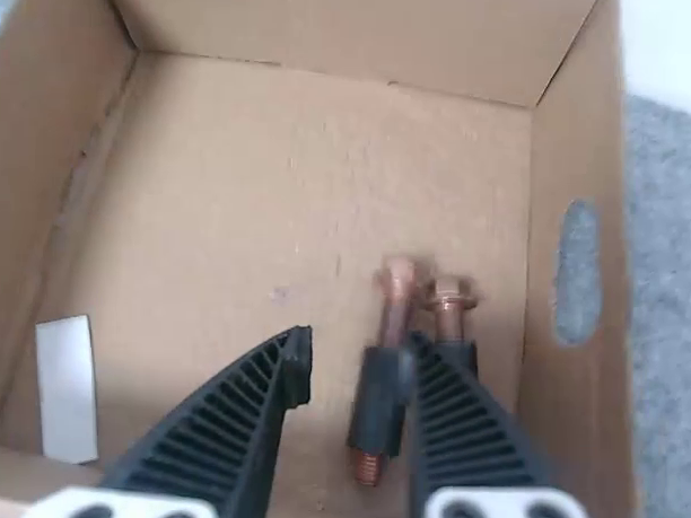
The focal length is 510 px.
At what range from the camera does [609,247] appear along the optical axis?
5.54 inches

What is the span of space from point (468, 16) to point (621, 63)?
59mm

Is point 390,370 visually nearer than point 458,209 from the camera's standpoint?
Yes

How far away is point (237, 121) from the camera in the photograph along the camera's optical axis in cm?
21.9

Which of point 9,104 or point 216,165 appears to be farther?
point 216,165

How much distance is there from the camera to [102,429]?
0.178m

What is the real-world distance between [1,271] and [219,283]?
7.0 cm

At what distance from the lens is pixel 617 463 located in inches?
4.75

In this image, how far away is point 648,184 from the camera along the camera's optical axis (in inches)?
8.47

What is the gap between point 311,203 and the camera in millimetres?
207

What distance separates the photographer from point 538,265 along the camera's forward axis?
7.40 inches

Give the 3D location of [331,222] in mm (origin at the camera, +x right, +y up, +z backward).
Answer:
(-6, 15, -204)

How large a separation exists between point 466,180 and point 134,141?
14.0 cm

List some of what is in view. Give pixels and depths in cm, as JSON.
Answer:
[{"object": "cardboard box", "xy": [264, 178], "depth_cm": 21.0}, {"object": "black sleeve", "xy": [382, 384], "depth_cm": 16.9}, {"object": "white label", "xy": [66, 386], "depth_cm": 18.2}]

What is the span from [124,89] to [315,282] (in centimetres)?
12.2

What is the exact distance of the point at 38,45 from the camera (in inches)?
6.79

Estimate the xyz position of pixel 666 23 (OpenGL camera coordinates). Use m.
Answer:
(0.132, 0.097, -0.207)
